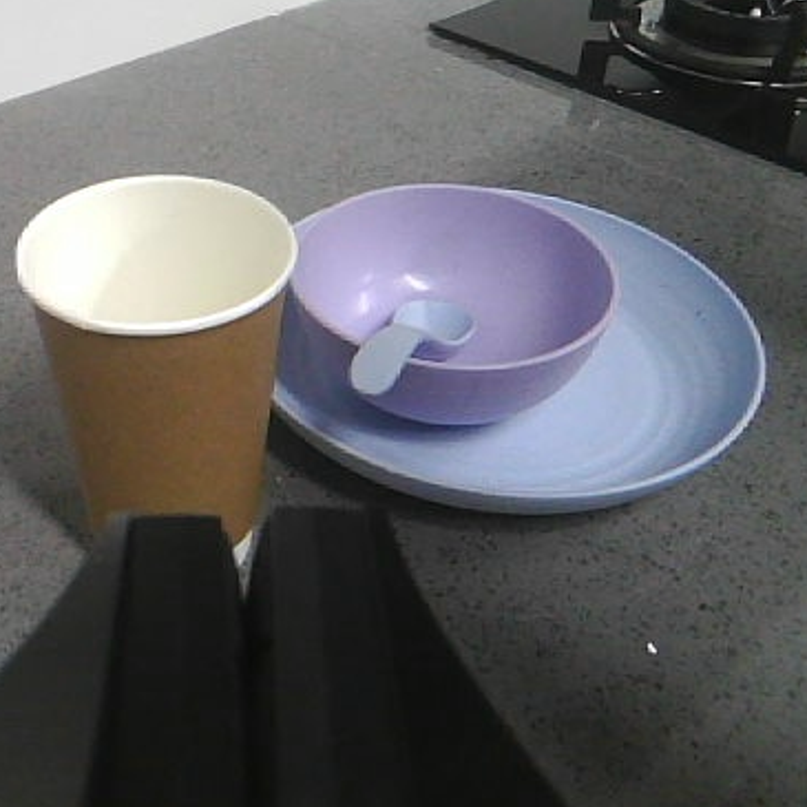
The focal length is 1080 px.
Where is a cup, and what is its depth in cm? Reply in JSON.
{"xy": [153, 277], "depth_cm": 38.1}
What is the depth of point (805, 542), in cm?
40.3
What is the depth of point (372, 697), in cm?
8.4
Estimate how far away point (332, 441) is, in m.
0.410
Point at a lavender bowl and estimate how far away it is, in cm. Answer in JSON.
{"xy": [538, 284], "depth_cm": 48.8}
